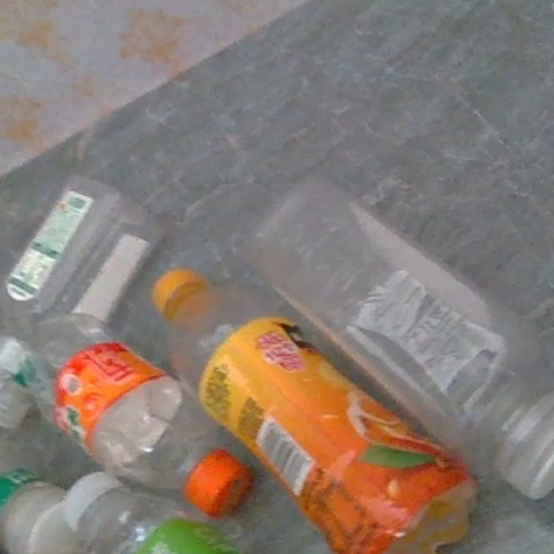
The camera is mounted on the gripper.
In this image, the farther of the white-capped bottle @ 449,353 and the white cap @ 89,487 from the gripper's fingertips is the white cap.
To avoid the orange-capped bottle @ 386,495, the gripper should sidestep left.
The white-capped bottle @ 449,353 is the target; the vertical direction the orange-capped bottle @ 386,495 needs to travel in the image is up.
